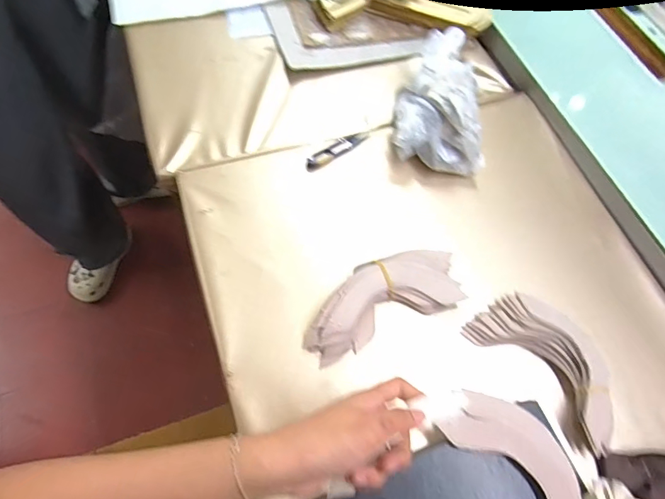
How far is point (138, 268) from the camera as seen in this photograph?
4.133ft

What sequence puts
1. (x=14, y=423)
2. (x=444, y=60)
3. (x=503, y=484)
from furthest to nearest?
(x=14, y=423)
(x=444, y=60)
(x=503, y=484)

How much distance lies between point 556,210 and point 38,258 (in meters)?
1.332

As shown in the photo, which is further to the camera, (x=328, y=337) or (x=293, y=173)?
(x=293, y=173)

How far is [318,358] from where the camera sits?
1.482 feet

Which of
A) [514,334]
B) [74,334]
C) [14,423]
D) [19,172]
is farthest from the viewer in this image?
[74,334]

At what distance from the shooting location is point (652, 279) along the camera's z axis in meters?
0.514

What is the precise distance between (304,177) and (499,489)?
39.9cm

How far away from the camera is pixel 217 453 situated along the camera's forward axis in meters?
0.292

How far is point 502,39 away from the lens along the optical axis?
2.199 ft

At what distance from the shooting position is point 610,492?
0.383m

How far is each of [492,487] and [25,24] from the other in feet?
2.875

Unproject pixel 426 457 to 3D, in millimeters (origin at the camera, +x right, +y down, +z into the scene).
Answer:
(87, 192, 397)

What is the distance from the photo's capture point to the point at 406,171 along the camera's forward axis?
1.852 feet

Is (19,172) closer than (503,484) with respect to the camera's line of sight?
No

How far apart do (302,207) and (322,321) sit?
0.519 ft

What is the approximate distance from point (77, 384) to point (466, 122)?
1.161 metres

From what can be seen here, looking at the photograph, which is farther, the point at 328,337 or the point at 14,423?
the point at 14,423

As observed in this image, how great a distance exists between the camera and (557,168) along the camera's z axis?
578 mm

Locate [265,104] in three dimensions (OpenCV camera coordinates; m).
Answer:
(-0.093, -0.201, 0.600)

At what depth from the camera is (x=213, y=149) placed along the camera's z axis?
564 mm

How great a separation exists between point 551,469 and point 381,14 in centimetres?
65.2

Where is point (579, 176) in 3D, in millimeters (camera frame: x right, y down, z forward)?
(330, -98, 575)
